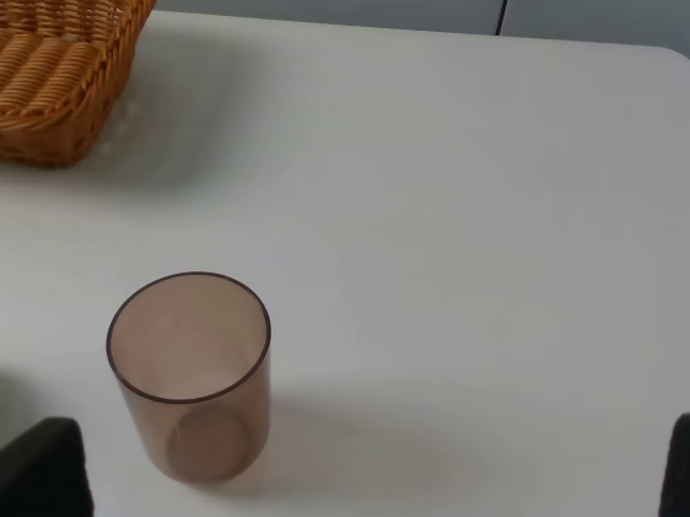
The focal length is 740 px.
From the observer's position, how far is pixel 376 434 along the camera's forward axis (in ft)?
1.284

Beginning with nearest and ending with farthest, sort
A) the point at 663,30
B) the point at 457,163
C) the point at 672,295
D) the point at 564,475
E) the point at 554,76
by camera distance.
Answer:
1. the point at 564,475
2. the point at 672,295
3. the point at 457,163
4. the point at 554,76
5. the point at 663,30

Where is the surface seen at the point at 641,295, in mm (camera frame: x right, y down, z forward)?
(185, 23, 466)

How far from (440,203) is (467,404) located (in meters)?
0.156

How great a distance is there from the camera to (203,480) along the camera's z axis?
1.184 feet

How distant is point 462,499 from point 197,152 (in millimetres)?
298

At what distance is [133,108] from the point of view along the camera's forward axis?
1.818ft

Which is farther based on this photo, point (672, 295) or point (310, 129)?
point (310, 129)

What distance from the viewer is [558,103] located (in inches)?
23.23

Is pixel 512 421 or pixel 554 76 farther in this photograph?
pixel 554 76

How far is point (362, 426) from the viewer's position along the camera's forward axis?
394 mm

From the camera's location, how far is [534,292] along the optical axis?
18.16 inches

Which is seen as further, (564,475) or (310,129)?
(310,129)

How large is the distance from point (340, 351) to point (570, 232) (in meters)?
0.184

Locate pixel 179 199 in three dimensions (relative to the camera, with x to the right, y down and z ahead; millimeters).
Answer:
(-111, -40, 497)

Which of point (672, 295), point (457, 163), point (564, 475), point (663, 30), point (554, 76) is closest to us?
point (564, 475)

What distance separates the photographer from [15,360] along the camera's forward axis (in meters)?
0.409

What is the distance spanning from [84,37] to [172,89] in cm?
8.4

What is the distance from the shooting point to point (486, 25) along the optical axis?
0.765m

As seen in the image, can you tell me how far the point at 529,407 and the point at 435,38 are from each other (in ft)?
1.176

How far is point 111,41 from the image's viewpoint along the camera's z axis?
495 millimetres

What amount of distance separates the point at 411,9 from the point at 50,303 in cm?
49.0

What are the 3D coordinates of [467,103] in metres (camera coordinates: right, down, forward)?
(0.096, -0.122, 0.583)
